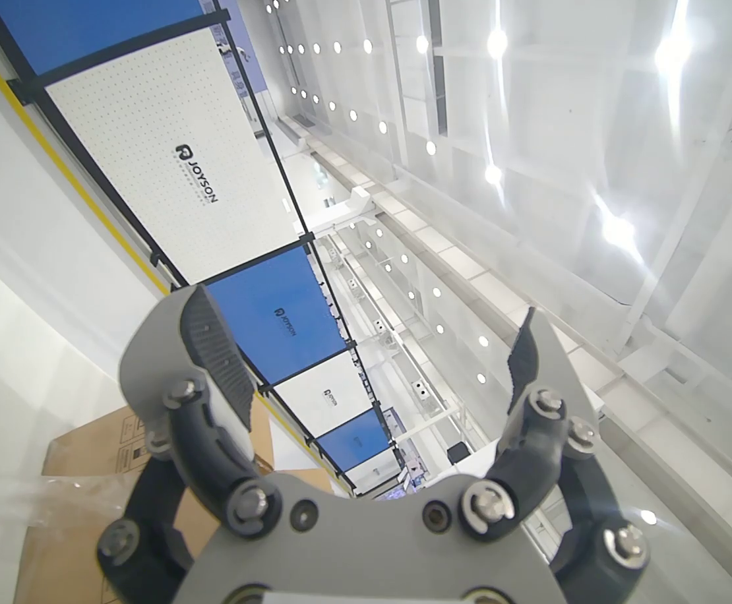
Q: Looking at this photo, what's the depth of pixel (x=93, y=66)? In centimeters, please.
A: 153 cm
Q: Tell me if pixel (x=419, y=358) is nearer to the camera than 400 cm.
A: no
Q: Pixel (x=494, y=66) — depth? In centimeters, please.
A: 448 cm
